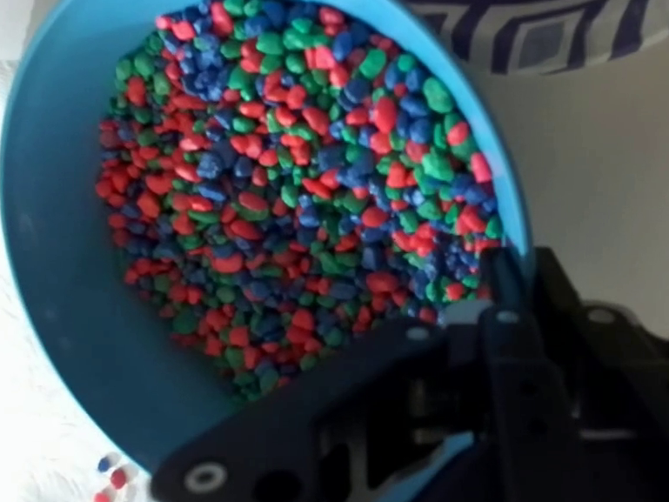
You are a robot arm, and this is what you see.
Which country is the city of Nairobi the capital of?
Nairobi is the capital of Kenya.
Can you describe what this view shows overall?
A blue round container holding many small red, green and blue pebbles is seen from above. Black mechanical gripper parts cover the lower right, and part of something white with a dark blue pattern shows at the top right. A few stray pebbles lie on a pale surface at the bottom left.
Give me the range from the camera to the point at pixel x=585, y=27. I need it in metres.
0.154
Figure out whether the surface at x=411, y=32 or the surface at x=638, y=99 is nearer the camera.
surface at x=411, y=32
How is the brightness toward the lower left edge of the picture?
Very bright and washed out.
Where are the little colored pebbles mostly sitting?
Most of them are inside a blue round container.
